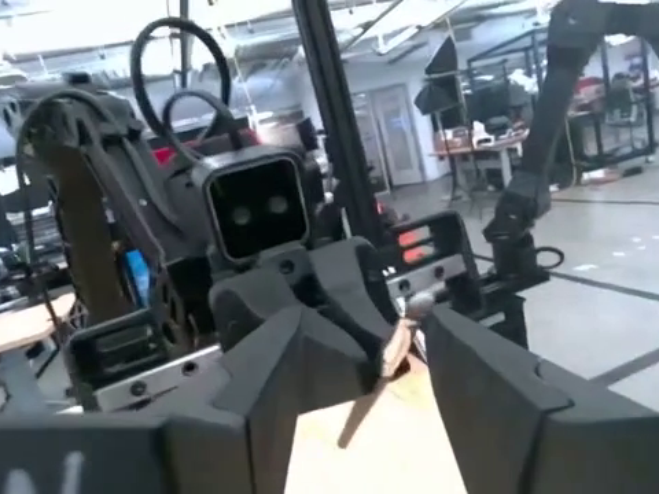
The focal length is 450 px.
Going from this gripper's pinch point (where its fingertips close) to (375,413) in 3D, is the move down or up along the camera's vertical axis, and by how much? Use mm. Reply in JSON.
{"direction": "down", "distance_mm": 156}

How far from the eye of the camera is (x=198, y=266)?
0.813ft

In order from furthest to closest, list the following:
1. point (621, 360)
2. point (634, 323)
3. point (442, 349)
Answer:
point (634, 323)
point (621, 360)
point (442, 349)

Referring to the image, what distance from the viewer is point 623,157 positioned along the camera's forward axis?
442.6 centimetres

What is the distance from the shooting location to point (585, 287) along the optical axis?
2.642 m

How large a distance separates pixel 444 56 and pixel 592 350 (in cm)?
342.4

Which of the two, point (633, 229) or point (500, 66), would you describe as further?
point (500, 66)

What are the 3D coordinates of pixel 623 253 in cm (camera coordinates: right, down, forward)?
(198.0, 4.2, 298.0)

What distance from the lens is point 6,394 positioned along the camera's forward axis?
177.9cm

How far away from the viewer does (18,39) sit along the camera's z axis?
3804 millimetres

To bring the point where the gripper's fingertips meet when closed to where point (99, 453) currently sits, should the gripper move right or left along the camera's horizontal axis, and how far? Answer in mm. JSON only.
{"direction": "left", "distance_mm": 27}

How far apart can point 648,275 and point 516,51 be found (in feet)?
9.559

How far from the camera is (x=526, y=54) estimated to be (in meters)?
4.536

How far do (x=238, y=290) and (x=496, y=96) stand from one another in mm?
4976

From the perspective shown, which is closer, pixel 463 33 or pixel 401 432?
pixel 401 432

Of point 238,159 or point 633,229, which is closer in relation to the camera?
point 238,159

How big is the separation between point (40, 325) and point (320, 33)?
63.45 inches

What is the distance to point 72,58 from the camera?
13.567ft

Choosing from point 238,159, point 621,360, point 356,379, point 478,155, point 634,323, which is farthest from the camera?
point 478,155

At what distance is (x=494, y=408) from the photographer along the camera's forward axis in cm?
7.2

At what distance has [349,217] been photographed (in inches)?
23.59

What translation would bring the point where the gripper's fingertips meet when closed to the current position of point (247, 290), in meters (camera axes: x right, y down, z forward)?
(-0.040, -0.004, 0.060)

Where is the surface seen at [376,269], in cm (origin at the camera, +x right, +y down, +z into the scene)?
(2.2, 1.1, 20.7)

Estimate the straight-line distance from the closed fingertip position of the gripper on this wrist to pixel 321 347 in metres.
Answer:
0.024

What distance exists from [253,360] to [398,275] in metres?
0.150

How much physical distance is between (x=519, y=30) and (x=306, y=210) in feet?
17.078

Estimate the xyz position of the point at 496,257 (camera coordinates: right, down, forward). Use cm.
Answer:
(26.7, 1.7, 71.3)
